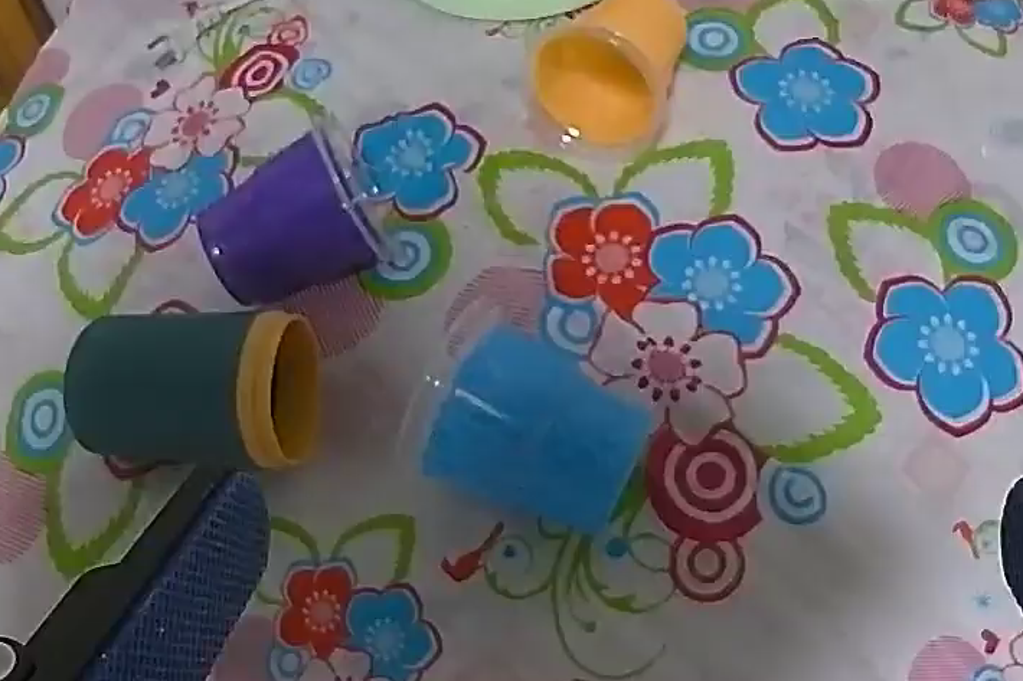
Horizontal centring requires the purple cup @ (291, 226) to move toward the right.
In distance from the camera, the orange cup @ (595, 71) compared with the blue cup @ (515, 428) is farther.
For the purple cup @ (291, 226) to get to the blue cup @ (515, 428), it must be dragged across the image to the right.
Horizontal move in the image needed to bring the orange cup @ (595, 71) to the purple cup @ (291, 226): left.
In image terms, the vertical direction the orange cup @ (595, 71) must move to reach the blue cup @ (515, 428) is down.
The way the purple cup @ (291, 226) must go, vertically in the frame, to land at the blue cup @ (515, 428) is down.
